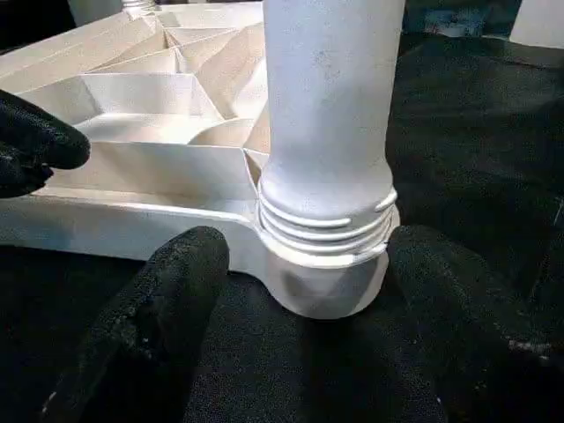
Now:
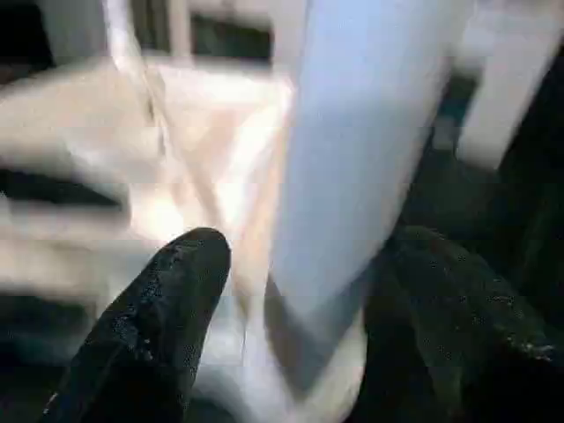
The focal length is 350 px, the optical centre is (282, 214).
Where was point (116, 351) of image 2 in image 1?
on the gripper
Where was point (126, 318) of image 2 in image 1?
on the gripper
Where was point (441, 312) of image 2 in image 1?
on the gripper
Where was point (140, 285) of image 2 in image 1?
on the gripper
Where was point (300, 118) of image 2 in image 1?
moved
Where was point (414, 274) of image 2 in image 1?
on the gripper
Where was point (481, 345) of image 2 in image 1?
on the gripper
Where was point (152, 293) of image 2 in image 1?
on the gripper
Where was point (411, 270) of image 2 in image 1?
on the gripper
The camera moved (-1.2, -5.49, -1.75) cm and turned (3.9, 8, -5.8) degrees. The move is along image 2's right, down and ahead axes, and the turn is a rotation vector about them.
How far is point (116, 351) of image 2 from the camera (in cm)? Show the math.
Same point in image 1: it moves with the camera, so can't triangulate
Estimated depth ~ 6.0 cm
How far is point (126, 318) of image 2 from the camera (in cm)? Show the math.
Same point in image 1: it moves with the camera, so can't triangulate
Estimated depth ~ 6.7 cm
